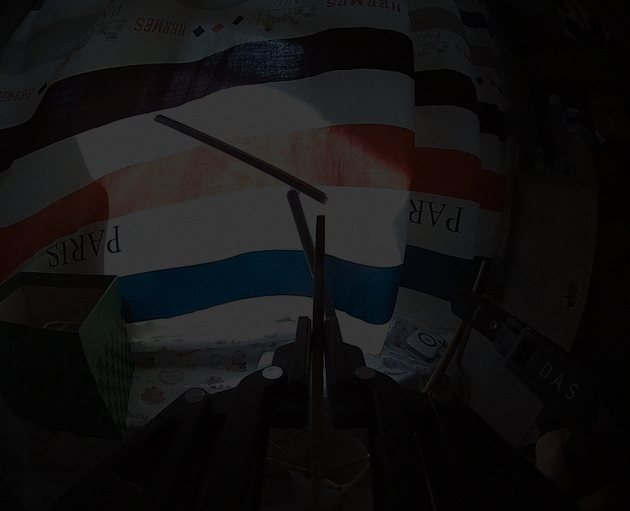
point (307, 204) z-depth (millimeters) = 254
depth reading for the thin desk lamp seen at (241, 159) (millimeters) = 234
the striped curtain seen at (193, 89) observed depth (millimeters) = 235
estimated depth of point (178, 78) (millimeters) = 225
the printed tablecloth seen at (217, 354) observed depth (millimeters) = 309
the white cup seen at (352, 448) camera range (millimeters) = 249
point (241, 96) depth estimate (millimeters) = 238
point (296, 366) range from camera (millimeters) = 82
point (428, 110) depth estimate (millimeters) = 283
